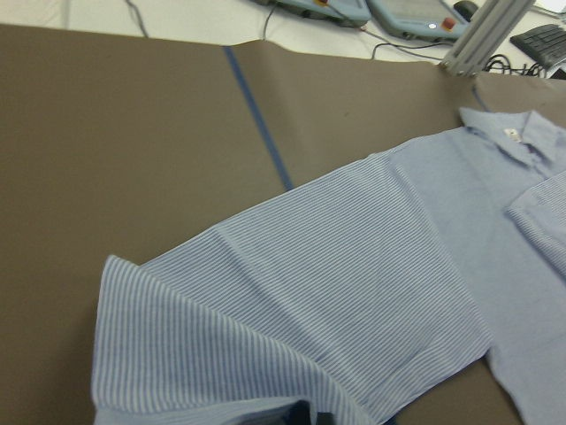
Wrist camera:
How far are the spot at column 32, row 276 and the spot at column 73, row 225 from each other? (Unit: millimeters) Reply in plain English. A string stretched from the spot at column 32, row 276 to the spot at column 73, row 225 would measure 45 millimeters.
Estimate how far the spot at column 63, row 95 lies from the spot at column 127, row 88 in the physical scene. (Unit: millimeters) Reply in plain English. The vector from the spot at column 127, row 88 to the spot at column 63, row 95 has a length of 56 millimeters.
How far does the camera sit from the spot at column 73, row 225? (Unit: millimeters) Reply in plain English. Seen from the camera, the spot at column 73, row 225 lies at a depth of 290 millimeters.
I'd like the distance from the camera to the spot at column 32, row 276. (Unit: millimeters) Reply in plain English. The range from the camera to the spot at column 32, row 276 is 261 millimeters.
Quick one: depth of the spot at column 255, row 75? (Unit: millimeters) Reply in plain English. The camera is separated from the spot at column 255, row 75 by 459 millimeters.
Let me check the distance from the spot at column 207, row 244 to the spot at column 255, row 75. (Unit: millimeters) Reply in plain English. Measured point to point, the spot at column 207, row 244 and the spot at column 255, row 75 are 232 millimeters apart.
Estimate the camera's range to the spot at column 63, row 95. (Unit: millimeters) Reply in plain English. In camera coordinates, the spot at column 63, row 95 has a depth of 350 millimeters.
